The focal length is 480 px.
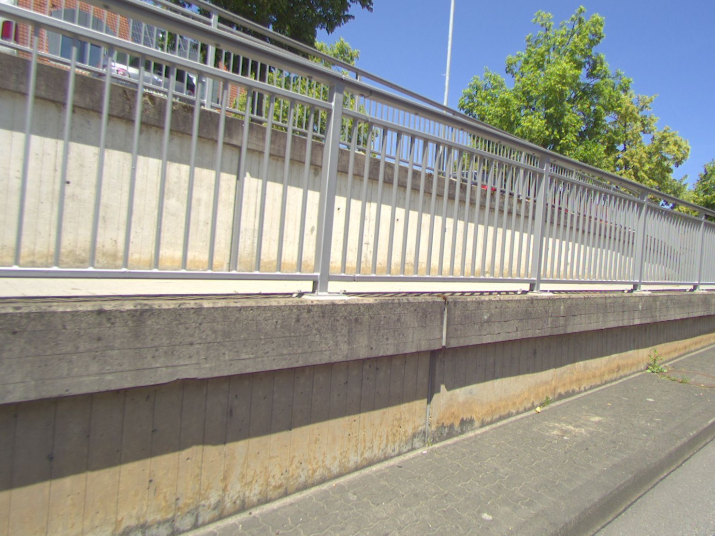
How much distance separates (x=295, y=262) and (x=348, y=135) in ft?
13.5

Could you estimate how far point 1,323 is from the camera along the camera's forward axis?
1.78 metres

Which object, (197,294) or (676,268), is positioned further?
(676,268)

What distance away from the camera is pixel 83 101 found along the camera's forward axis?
2.09 m

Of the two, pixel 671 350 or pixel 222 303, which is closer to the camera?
pixel 222 303

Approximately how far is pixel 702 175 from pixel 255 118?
141 feet

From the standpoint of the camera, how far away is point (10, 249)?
4.87 meters

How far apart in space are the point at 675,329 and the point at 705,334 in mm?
1369

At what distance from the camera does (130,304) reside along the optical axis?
6.79 feet

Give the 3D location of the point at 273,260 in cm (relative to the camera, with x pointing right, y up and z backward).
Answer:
(-115, 10, -667)

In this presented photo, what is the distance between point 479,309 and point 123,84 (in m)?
2.63

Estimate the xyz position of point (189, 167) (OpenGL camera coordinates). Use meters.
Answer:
(-2.01, 1.15, -5.80)

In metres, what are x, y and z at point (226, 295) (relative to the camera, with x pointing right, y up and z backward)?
(-0.73, -0.14, -2.69)

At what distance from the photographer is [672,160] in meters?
25.2

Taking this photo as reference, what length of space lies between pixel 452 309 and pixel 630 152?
85.3ft

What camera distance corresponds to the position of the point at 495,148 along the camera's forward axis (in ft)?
12.0

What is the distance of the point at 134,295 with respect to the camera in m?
2.48

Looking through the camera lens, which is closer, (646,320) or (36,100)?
(36,100)

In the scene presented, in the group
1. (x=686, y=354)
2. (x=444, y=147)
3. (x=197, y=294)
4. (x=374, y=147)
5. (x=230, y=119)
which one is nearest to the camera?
(x=230, y=119)

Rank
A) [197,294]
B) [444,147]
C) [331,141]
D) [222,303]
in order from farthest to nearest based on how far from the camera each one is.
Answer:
[444,147]
[331,141]
[197,294]
[222,303]

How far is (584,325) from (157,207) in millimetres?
4835

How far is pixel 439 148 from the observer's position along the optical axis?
3.50 m

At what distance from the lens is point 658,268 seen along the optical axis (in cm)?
633
